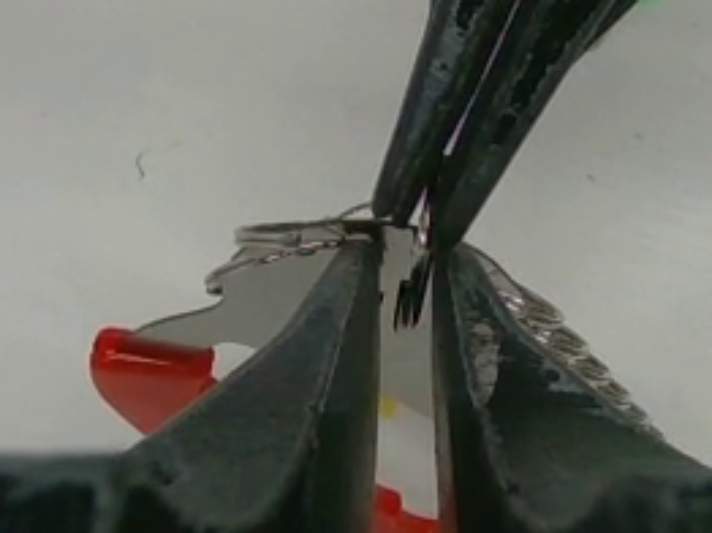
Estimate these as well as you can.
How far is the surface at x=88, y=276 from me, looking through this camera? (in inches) 12 in
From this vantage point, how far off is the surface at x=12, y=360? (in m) 0.30 m
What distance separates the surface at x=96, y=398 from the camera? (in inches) 12 in
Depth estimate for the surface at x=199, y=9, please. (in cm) 36 cm
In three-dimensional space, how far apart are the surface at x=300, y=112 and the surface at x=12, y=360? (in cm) 11 cm
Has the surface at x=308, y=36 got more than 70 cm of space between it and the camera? no
